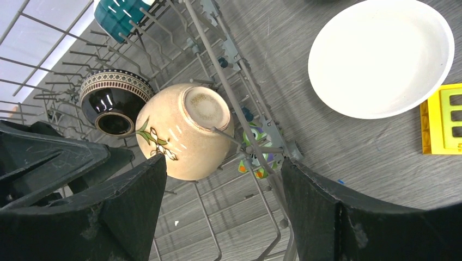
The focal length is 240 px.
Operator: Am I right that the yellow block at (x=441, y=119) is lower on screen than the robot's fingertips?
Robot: No.
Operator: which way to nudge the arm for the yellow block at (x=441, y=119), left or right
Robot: Right.
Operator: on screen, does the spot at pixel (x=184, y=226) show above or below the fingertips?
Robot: Below.
